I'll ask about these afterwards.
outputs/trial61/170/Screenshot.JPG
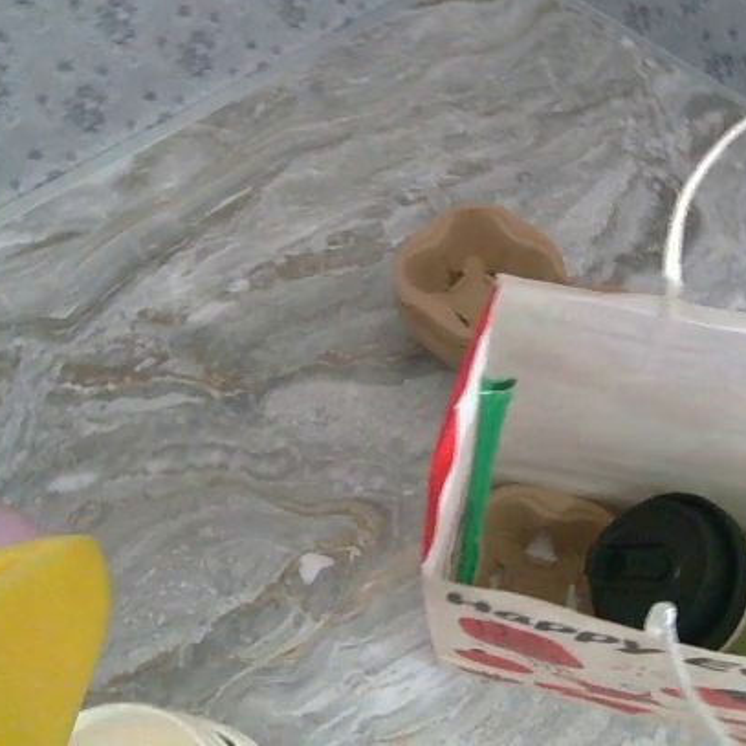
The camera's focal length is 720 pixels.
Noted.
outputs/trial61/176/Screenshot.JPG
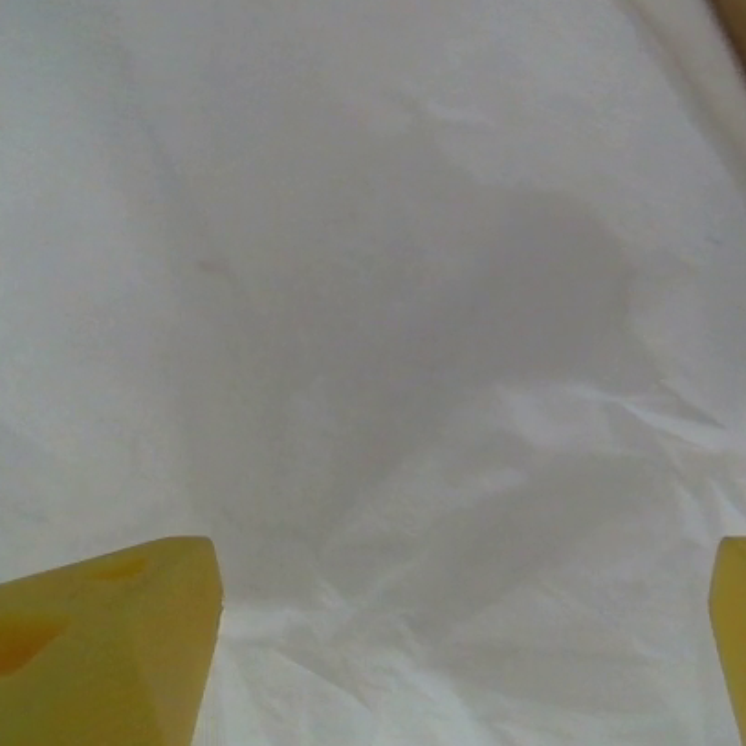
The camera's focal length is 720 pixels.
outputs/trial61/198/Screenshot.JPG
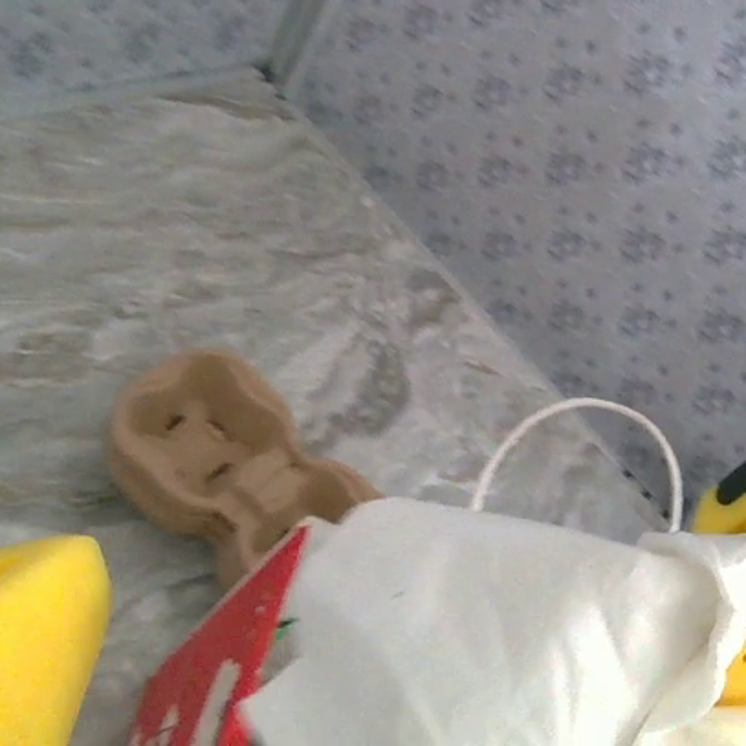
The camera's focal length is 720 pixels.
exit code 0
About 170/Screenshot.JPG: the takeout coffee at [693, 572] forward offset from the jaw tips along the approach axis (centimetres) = 18.6
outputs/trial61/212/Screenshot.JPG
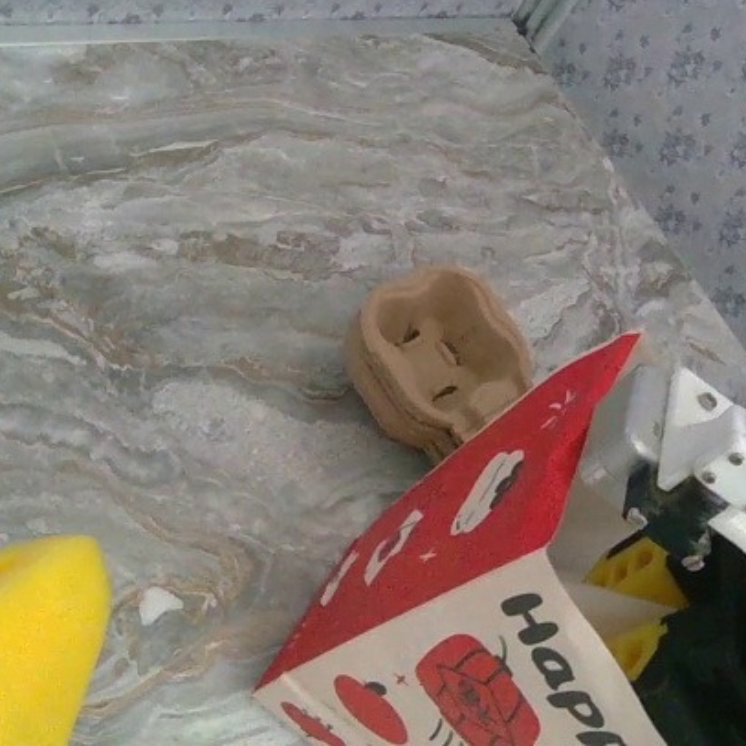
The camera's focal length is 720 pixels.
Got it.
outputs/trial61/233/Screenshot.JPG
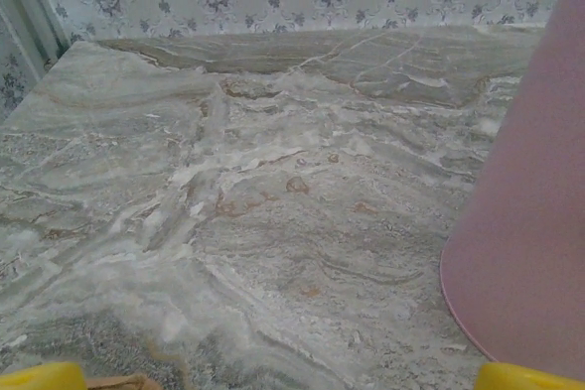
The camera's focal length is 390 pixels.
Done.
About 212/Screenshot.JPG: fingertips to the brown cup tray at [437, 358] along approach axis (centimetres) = 36.7
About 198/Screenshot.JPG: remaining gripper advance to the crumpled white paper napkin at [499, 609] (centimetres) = 4.1
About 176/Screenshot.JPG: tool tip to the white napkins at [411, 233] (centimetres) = 5.4
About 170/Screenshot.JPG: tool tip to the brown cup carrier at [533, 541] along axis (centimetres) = 28.2
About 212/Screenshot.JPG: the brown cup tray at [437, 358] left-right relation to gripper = left
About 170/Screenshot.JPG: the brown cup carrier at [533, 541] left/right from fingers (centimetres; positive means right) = +4.7
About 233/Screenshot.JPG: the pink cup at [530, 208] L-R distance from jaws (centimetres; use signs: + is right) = +7.8
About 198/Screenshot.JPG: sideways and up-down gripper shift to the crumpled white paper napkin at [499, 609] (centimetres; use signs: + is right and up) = [+0.8, -5.2]
